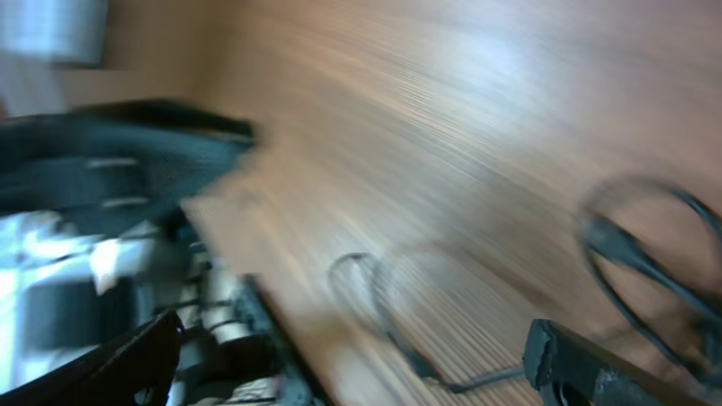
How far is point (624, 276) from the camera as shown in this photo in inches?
9.88

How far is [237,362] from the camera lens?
1.560ft

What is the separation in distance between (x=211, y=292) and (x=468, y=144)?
8.317 feet

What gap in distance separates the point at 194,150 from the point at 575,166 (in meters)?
0.263

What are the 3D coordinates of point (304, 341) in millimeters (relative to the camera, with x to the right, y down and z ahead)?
(-75, 195, 513)

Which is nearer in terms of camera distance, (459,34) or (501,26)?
(501,26)

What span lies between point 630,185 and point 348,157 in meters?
0.291

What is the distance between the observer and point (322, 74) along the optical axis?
0.497m

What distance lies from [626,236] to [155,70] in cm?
82.0

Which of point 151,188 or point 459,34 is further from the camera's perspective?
point 459,34

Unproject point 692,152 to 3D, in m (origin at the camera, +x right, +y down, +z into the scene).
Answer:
(0.211, -0.031, 0.228)

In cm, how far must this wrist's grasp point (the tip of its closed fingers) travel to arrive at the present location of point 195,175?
13.7

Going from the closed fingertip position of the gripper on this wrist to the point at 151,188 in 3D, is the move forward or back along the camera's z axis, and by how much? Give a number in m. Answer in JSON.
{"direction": "forward", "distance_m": 0.094}

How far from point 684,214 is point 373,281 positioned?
28.0cm

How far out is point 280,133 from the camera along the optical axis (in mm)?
569

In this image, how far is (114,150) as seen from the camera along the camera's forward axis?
179 mm

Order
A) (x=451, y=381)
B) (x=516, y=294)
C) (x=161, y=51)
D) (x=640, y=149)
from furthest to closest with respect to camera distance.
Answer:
(x=161, y=51) > (x=451, y=381) > (x=516, y=294) > (x=640, y=149)

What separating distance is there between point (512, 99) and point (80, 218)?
31.5 cm

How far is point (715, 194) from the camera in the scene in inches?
8.66

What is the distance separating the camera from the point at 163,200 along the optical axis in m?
0.192

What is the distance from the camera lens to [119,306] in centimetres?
218.7

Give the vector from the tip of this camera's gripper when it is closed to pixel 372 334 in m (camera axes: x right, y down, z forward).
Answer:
(0.018, 0.117, 0.325)

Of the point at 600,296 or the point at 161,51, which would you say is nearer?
the point at 600,296

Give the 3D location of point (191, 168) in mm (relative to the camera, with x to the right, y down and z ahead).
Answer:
(-86, -18, 190)

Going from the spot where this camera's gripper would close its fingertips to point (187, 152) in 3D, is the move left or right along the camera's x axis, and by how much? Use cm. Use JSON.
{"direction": "left", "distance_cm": 8.7}

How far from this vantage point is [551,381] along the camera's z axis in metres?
0.086

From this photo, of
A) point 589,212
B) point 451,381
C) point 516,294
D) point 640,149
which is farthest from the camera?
point 451,381
